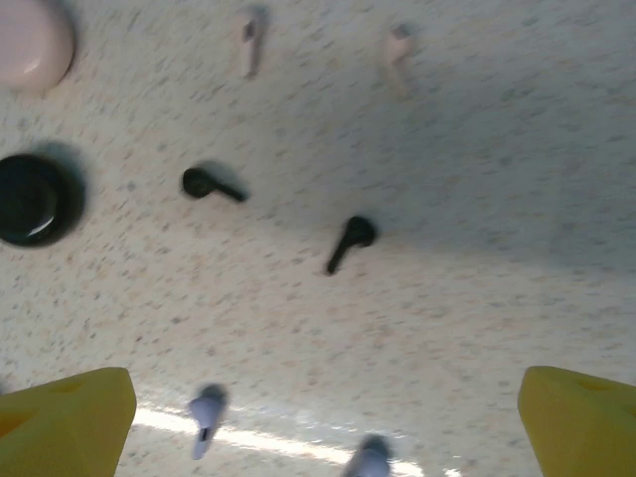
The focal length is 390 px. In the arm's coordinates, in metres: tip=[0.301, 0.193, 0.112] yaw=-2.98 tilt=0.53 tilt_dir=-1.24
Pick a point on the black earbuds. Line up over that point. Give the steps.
Black earbuds: at (348, 241)
Going straight down, the gripper lands at: (345, 325)
Error right in the picture ~ 0.002 m
Error up in the picture ~ 0.040 m
Picture right, in the arm's axes = (cos(yaw), sin(yaw)) = (cos(-2.98), sin(-2.98)) = (-0.987, -0.161)
Picture up, in the arm's axes = (-sin(yaw), cos(yaw)) = (0.161, -0.987)
Move = error right * picture right + error up * picture up = 0.002 * (-0.987, -0.161) + 0.040 * (0.161, -0.987) = (0.004, -0.040) m
New position = tip + move = (0.301, 0.193) + (0.004, -0.040) = (0.305, 0.153) m
Distance to move = sqrt(0.004**2 + (-0.040)**2) = 0.040 m
Lined up before moving (within 0.02 m)? 0.040 >= 0.02, so no
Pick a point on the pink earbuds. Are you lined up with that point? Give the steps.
Pink earbuds: at (251, 35)
Going straight down, the gripper lands at: (345, 325)
Error right in the picture ~ -0.043 m
Error up in the picture ~ 0.143 m
Picture right, in the arm's axes = (cos(yaw), sin(yaw)) = (cos(-2.98), sin(-2.98)) = (-0.987, -0.161)
Picture up, in the arm's axes = (-sin(yaw), cos(yaw)) = (0.161, -0.987)
Move = error right * picture right + error up * picture up = -0.043 * (-0.987, -0.161) + 0.143 * (0.161, -0.987) = (0.065, -0.134) m
New position = tip + move = (0.301, 0.193) + (0.065, -0.134) = (0.366, 0.059) m
Distance to move = sqrt(0.065**2 + (-0.134)**2) = 0.149 m
Lined up (within 0.02 m)? 0.149 >= 0.02, so no
